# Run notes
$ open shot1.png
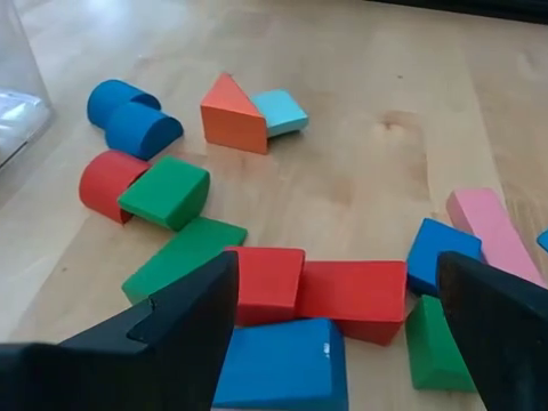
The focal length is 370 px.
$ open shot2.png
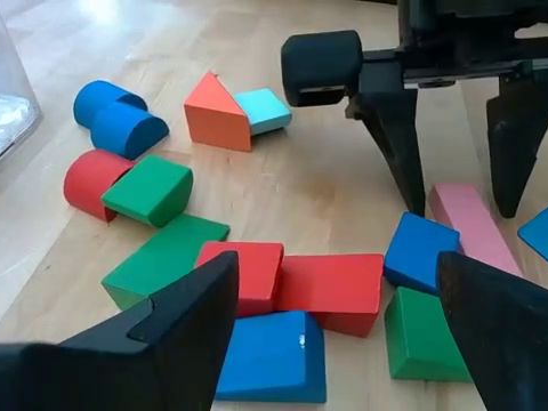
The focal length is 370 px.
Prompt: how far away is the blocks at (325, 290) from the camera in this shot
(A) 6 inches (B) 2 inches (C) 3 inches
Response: (A)

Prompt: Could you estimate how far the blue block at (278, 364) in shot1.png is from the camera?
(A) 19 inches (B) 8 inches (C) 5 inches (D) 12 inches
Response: (C)

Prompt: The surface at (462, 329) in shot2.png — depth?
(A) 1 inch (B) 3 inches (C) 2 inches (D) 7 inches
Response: (B)

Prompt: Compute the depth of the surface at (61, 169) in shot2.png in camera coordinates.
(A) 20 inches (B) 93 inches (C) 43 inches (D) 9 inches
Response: (D)

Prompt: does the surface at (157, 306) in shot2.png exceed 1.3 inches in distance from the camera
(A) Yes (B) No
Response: (A)

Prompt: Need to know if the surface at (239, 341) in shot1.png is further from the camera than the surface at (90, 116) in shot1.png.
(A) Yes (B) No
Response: (B)

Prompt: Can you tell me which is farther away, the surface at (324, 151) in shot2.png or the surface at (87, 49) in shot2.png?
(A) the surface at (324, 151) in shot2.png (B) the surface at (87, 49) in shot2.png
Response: (B)

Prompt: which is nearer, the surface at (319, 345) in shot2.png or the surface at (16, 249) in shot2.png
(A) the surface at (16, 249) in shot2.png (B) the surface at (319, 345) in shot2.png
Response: (B)

